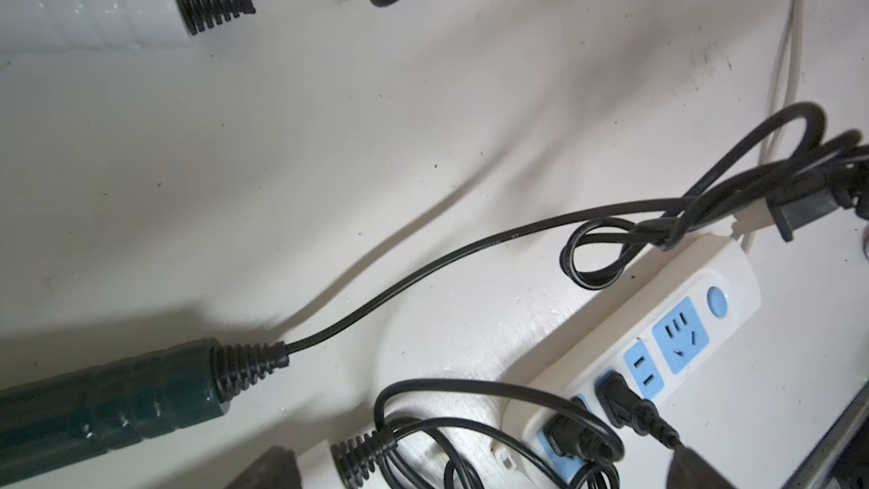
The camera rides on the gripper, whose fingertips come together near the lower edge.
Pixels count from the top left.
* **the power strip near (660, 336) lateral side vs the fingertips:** right
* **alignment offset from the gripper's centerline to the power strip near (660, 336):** right: 0.11 m, down: 0.06 m
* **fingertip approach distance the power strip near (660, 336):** 0.12 m
